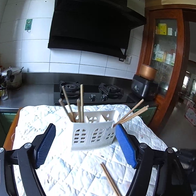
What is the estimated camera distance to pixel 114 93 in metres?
1.008

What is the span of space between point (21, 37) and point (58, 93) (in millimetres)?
732

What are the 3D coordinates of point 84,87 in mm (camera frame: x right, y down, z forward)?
(-141, -106, 1049)

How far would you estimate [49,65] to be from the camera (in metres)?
0.941

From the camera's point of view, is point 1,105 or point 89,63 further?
point 89,63

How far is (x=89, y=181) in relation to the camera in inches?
9.34

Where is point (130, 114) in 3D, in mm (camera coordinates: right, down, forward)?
(229, 109, 678)

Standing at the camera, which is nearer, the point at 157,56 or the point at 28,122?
the point at 28,122

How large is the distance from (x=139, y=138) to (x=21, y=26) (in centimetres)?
135.7

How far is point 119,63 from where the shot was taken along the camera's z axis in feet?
4.077

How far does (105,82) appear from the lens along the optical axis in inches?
49.16

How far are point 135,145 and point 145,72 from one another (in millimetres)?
1085

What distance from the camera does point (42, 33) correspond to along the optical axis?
0.756 m

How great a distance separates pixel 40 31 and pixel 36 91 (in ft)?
2.000

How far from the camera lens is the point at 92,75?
1.156 metres

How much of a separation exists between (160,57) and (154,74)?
337 millimetres

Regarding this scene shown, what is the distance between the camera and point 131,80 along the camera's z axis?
1400 millimetres

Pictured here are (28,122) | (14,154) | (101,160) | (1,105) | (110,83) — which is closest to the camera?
(14,154)

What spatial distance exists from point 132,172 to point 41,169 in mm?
313

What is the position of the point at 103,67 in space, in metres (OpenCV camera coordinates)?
(0.074, -0.369, 1.188)

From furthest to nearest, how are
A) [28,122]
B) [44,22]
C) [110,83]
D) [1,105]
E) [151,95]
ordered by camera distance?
[110,83]
[151,95]
[44,22]
[1,105]
[28,122]

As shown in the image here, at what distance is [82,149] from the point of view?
34.7 cm

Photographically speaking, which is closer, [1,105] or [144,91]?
[1,105]
